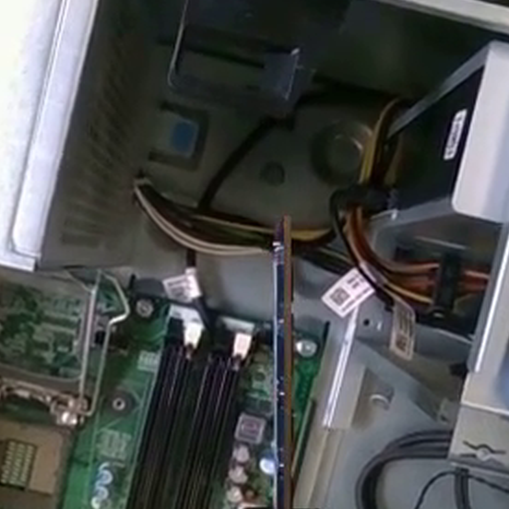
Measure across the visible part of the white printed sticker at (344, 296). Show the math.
Actual size ≈ 1.9 cm
Edge pixels: (332, 309), (364, 276)
Apparent size = √((364 - 332)² + (309 - 276)²) = 46 px
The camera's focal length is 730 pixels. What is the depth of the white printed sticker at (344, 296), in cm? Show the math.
Depth = focal length · actual size / apparent size = 730 · 1.9 / 46 = 30.2 cm
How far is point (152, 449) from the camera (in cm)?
31.5
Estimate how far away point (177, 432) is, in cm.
31.4
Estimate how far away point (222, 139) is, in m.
0.321
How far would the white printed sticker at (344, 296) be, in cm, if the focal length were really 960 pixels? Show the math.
Depth = focal length · actual size / apparent size = 960 · 1.9 / 46 = 39.7 cm
